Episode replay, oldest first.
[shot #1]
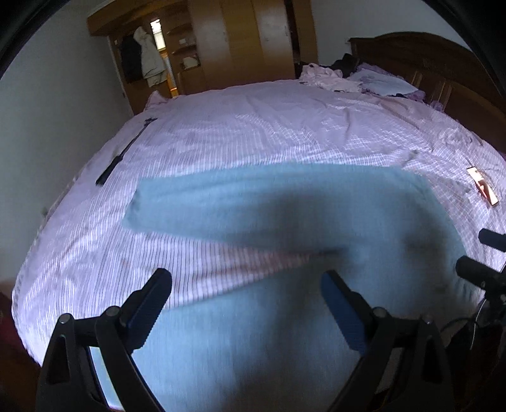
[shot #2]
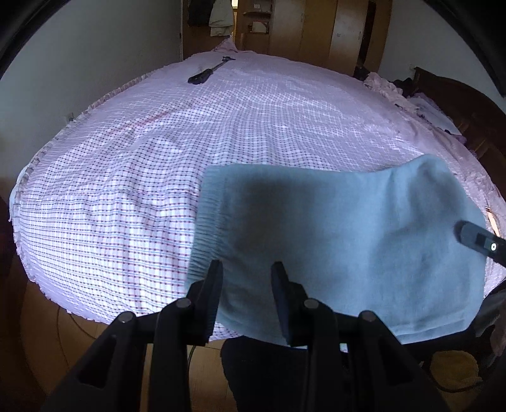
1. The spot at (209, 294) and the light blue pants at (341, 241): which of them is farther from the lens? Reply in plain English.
The light blue pants at (341, 241) is further away.
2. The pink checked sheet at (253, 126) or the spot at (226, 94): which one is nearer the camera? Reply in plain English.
The pink checked sheet at (253, 126), I think.
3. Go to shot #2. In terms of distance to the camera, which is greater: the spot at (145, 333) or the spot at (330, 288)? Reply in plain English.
The more distant is the spot at (330, 288).
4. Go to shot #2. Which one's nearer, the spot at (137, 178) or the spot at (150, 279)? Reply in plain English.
I'd say the spot at (150, 279).
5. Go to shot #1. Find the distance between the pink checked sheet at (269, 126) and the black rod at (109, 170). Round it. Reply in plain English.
It comes to 21 inches.
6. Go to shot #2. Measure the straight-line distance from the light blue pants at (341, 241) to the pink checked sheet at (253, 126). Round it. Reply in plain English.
About 9 inches apart.
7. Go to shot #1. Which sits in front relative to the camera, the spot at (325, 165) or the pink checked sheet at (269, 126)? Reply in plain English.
The spot at (325, 165) is in front.
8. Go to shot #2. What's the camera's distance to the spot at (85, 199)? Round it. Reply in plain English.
It's roughly 7 inches from the lens.
